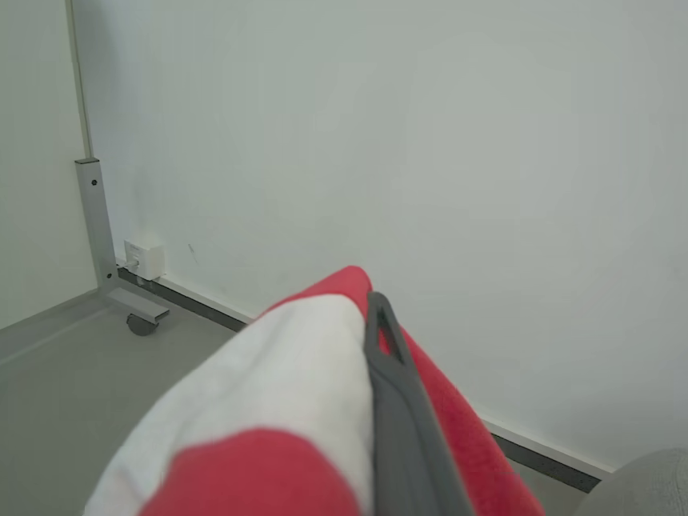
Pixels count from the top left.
Give me the range from the camera to point 583,514. (in cm) Just the number. -> 40.4
Measure how far point 626,478 and point 583,514 are from each other. (in cm) Just the number. -> 7.1
Work out whether point 256,72 or point 654,430 is the more distant one. -> point 256,72
Quick one: depth of point 343,213 in cm? Just the number. -> 70.6
Work out how far point 626,478 is from the camera's viewpoint. (in cm) Just the number. -> 37.3
